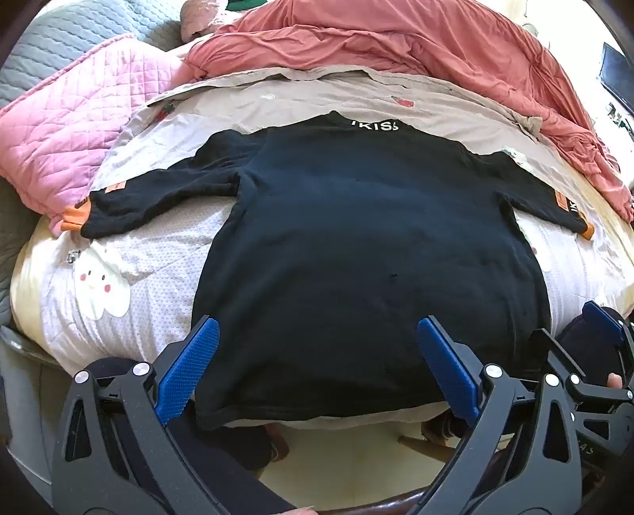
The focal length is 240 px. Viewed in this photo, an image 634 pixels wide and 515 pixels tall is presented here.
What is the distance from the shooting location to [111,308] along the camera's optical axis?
0.20m

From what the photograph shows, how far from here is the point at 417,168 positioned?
0.33 metres

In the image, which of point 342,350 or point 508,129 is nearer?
point 342,350

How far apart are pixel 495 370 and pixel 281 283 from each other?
186 millimetres

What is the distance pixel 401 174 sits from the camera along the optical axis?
321mm

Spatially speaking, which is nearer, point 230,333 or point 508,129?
point 230,333

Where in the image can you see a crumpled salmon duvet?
[396, 44]

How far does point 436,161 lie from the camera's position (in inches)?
13.69

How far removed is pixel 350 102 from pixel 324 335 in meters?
0.48

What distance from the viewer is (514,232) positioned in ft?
0.89

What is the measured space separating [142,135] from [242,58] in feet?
1.18

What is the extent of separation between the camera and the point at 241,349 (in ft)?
0.64

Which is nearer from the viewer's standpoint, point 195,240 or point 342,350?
point 342,350

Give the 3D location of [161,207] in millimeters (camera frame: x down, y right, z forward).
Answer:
(-59, -199, 265)

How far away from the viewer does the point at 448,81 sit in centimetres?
54.8

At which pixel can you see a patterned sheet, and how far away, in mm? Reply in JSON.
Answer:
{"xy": [119, 277], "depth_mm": 222}

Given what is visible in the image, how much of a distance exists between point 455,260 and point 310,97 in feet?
1.47

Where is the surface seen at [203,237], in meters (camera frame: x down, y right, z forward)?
(-0.017, -0.129, 0.258)

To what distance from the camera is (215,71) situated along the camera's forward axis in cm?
55.4

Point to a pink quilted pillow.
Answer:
[67,139]
